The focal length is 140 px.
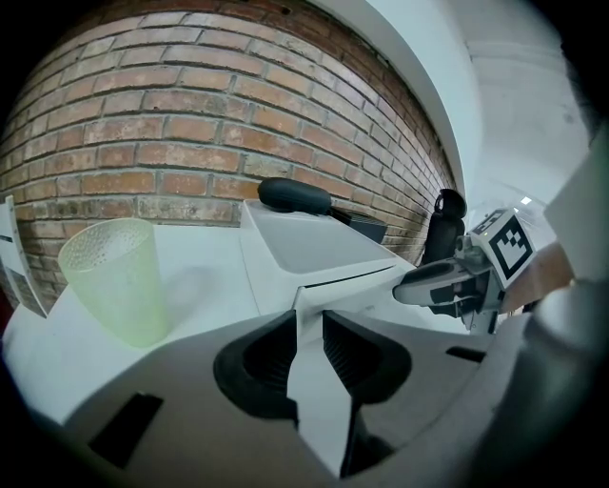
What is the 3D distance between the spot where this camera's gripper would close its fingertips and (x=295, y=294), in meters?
0.020

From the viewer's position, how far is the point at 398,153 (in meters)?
0.496

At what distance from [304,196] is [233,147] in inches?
7.76

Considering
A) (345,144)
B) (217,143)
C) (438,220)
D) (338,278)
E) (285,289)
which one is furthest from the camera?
(438,220)

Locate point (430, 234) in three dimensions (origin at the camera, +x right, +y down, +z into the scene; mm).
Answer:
(901, -49, 858)

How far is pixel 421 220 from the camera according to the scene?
90.6 cm

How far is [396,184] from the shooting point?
0.576 metres

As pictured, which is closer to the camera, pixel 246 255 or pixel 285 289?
pixel 285 289

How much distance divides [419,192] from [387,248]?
400 mm

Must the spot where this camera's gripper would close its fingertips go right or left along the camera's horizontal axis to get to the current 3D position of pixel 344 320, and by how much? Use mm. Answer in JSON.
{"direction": "right", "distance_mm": 17}

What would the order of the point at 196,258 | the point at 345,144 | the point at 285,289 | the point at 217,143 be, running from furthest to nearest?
the point at 345,144
the point at 217,143
the point at 196,258
the point at 285,289

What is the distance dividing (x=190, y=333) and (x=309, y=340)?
0.401 feet

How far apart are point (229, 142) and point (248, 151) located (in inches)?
1.81

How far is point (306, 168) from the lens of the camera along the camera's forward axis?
1.184 ft

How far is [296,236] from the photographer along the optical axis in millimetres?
169

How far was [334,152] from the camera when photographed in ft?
1.224

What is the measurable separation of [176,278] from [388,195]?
740 mm

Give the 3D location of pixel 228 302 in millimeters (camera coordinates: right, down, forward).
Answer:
(-94, 73, 152)

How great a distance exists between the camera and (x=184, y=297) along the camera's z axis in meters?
0.133

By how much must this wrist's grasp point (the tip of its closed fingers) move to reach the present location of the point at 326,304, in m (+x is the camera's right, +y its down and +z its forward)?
(0.009, 0.001, 0.008)

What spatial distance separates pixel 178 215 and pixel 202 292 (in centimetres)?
23.3

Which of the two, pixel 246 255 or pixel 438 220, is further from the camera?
pixel 438 220

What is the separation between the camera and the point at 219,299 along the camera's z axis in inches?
5.93

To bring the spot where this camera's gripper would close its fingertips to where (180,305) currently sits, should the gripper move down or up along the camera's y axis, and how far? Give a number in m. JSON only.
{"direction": "down", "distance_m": 0.019}

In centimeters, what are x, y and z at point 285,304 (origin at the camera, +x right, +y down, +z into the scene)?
(-1.9, 5.7, 12.3)

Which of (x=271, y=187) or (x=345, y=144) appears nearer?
(x=271, y=187)

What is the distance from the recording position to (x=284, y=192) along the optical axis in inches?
9.26
